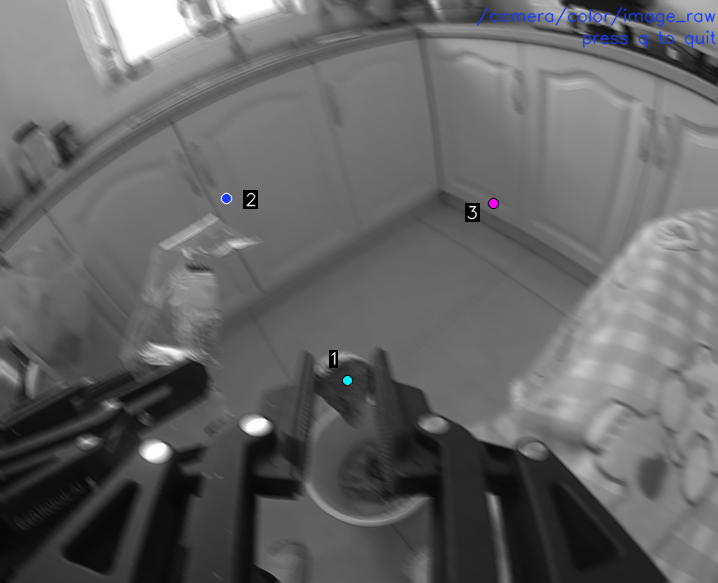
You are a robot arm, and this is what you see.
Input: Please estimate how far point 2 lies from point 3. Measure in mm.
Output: Just about 936 millimetres.
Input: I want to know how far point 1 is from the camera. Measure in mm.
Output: Roughly 118 millimetres from the viewpoint.
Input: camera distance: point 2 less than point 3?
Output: Yes.
